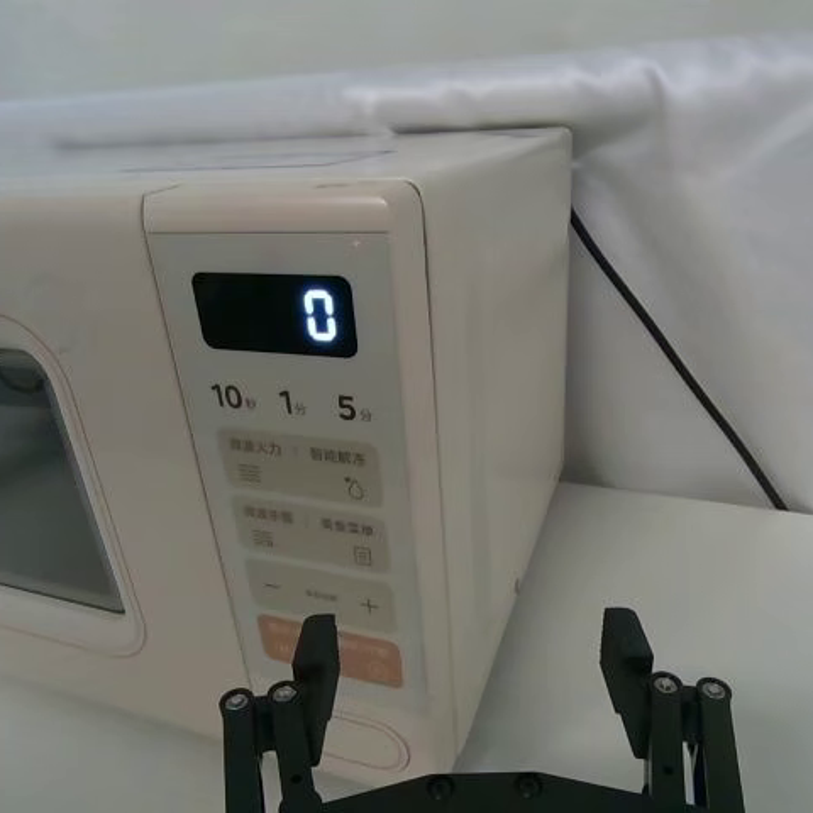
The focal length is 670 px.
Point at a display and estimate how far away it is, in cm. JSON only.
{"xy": [293, 314], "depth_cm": 19.1}
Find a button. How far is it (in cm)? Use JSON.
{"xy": [361, 602], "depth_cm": 23.2}
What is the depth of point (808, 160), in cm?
36.8
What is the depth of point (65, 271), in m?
0.213
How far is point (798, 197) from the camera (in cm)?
37.8
